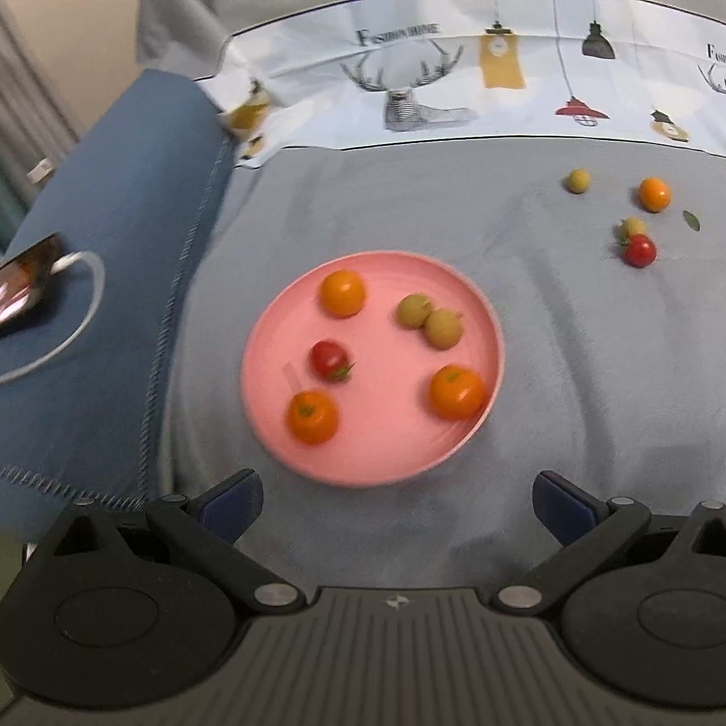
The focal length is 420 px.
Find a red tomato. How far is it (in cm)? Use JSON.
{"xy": [329, 359], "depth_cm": 30.9}
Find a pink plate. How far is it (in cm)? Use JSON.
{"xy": [388, 453], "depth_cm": 29.3}
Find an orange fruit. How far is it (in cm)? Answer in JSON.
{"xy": [653, 194], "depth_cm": 35.7}
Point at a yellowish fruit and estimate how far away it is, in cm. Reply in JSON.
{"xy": [632, 225], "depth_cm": 34.4}
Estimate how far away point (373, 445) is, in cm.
29.7
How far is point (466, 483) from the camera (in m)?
0.279
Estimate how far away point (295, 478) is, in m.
0.293
